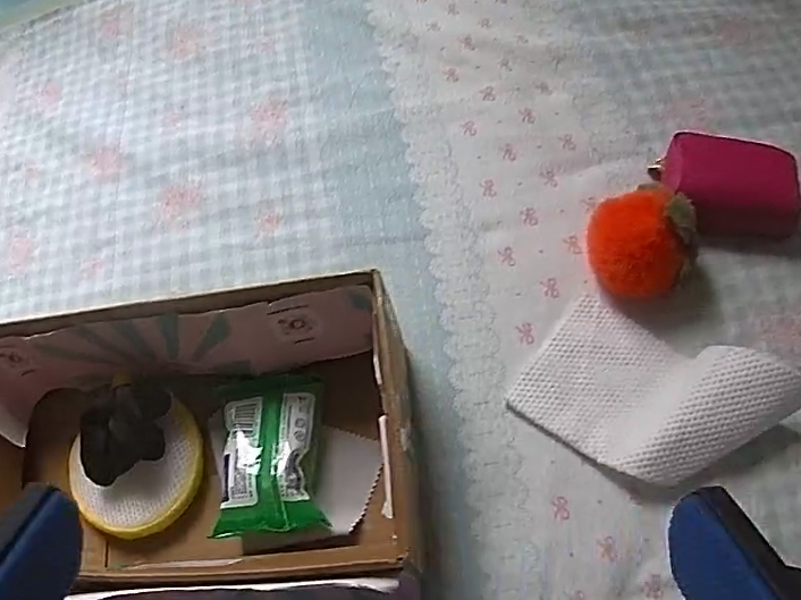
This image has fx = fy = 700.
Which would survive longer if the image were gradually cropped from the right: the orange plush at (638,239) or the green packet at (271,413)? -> the green packet
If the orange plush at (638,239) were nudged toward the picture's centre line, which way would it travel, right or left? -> left
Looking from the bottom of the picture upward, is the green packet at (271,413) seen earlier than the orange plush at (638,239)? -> yes
